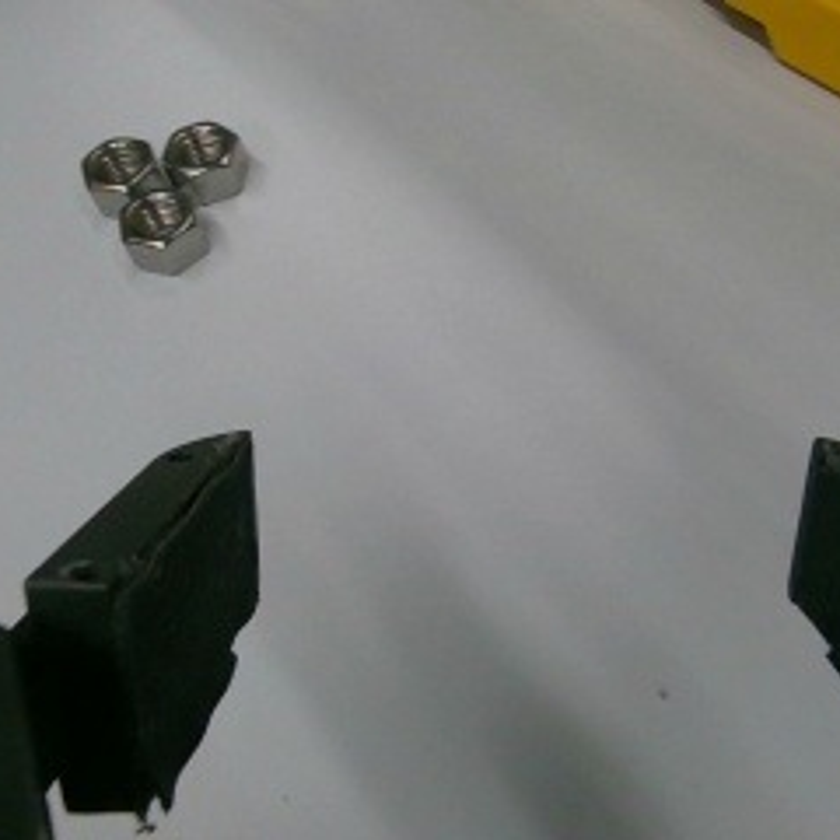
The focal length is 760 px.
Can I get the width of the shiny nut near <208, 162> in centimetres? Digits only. 2.3
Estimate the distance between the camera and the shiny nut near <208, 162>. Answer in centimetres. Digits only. 21.9
